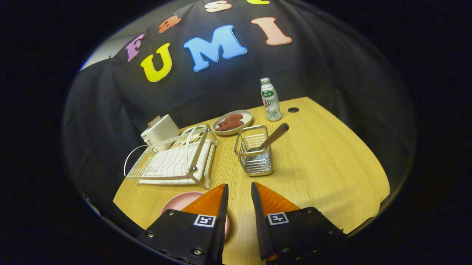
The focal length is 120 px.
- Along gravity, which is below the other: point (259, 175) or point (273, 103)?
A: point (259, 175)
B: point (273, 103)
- A
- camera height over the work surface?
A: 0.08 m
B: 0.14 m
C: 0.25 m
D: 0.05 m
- C
